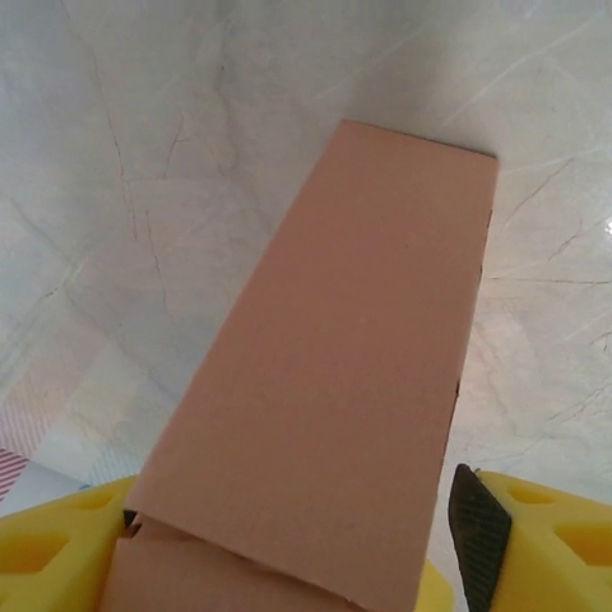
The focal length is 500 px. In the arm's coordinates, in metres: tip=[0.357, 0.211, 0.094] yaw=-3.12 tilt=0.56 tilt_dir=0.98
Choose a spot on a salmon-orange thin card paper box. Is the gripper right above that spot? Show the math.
Salmon-orange thin card paper box: pixel (283, 496)
Where the gripper would land: (406, 211)
Gap right in the image: about 0.000 m
Gap up in the image: about 0.024 m, after correcting for the viewing angle (in raw pixels, the point is below the landing spot)
Image right, in the arm's axes = (cos(yaw), sin(yaw)) = (cos(-3.12), sin(-3.12)) = (-1.000, -0.022)
Image up, in the arm's axes = (-sin(yaw), cos(yaw)) = (0.022, -1.000)
Move = gap right * image right + gap up * image up = 0.000 * (-1.000, -0.022) + 0.024 * (0.022, -1.000) = (0.001, -0.024) m
New position = tip + move = (0.357, 0.211) + (0.001, -0.024) = (0.358, 0.187) m
Length of the move = sqrt(0.001^2 + (-0.024)^2) = 0.024 m
Lined up (within 0.02 m)? 0.024 >= 0.02, so no
